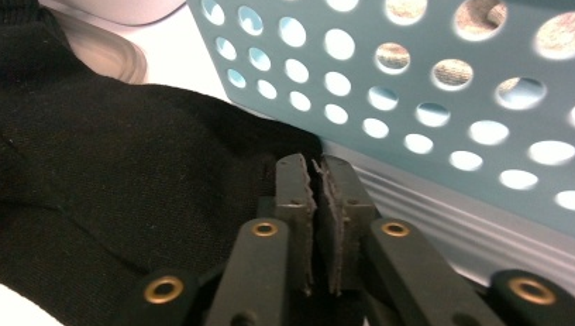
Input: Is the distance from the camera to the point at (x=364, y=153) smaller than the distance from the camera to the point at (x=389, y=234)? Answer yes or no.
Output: no
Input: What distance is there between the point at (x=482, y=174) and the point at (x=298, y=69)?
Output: around 68 mm
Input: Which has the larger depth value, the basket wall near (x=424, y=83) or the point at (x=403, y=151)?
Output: the point at (x=403, y=151)
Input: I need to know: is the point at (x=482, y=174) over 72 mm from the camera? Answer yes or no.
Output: yes
